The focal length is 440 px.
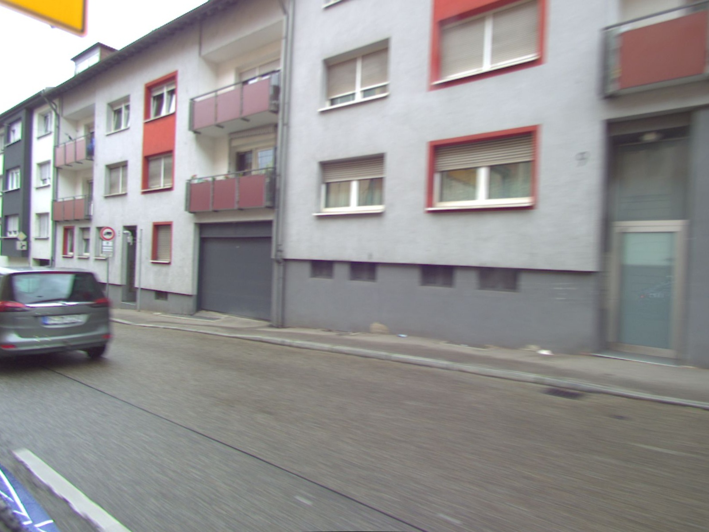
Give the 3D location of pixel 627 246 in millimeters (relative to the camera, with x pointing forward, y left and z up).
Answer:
(8135, -5058, 346)

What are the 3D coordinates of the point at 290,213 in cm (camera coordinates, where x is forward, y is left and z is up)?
(1265, 182, 146)

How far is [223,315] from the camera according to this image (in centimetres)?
1498

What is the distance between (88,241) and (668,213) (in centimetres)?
2253

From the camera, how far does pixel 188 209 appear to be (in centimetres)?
1544

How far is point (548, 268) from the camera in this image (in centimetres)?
822

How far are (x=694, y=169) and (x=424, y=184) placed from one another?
15.9 feet

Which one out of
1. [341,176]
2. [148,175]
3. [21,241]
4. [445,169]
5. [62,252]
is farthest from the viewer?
[21,241]

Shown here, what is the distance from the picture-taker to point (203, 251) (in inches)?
628

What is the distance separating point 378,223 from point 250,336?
427 centimetres

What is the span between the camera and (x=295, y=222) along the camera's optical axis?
41.0 ft

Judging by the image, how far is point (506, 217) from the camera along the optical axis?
28.6 ft

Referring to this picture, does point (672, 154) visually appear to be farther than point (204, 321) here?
No

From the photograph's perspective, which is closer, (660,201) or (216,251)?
(660,201)

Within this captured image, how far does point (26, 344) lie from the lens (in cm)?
610

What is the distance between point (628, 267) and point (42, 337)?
9.69m

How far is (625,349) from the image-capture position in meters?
8.15

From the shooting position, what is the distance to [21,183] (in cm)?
2599

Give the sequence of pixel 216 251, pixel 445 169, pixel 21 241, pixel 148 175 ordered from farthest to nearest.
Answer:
pixel 21 241 > pixel 148 175 > pixel 216 251 > pixel 445 169

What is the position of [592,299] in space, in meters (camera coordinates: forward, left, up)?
(7.82, -4.23, -0.58)

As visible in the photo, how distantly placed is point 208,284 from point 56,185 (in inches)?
567

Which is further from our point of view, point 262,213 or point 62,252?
point 62,252

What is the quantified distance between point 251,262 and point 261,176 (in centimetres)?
276
